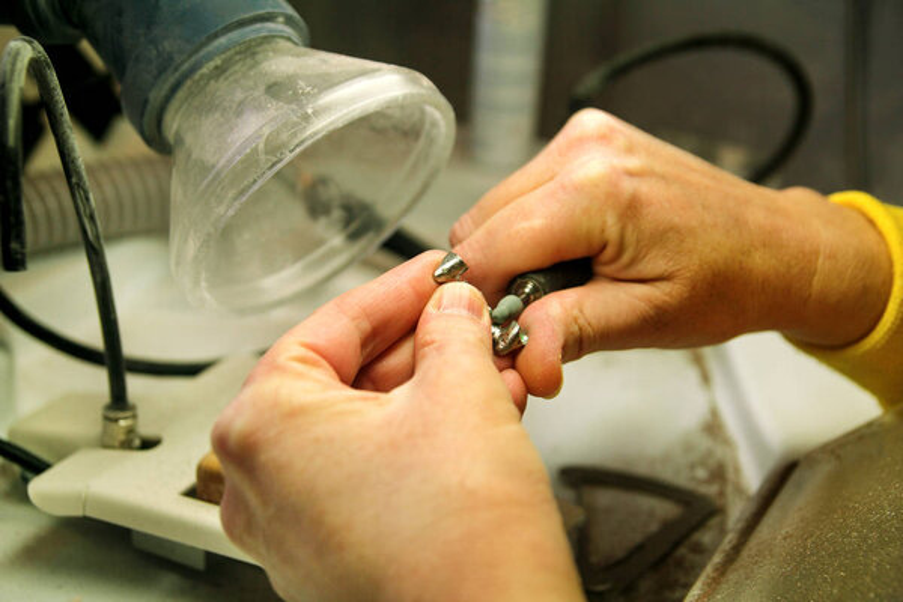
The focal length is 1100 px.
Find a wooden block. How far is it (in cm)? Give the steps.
Pixel: (209, 479)
Edges: (209, 452), (211, 503)
Size in pixels = sqrt((211 - 209)^2 + (503 - 452)^2) = 51 px
True size: about 2.3 cm
Depth = focal length * true size / size in pixels = 1100 * 2.3 / 51 = 49.6 cm
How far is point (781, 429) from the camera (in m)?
0.61
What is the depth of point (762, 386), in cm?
66.0
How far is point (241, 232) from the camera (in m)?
0.58
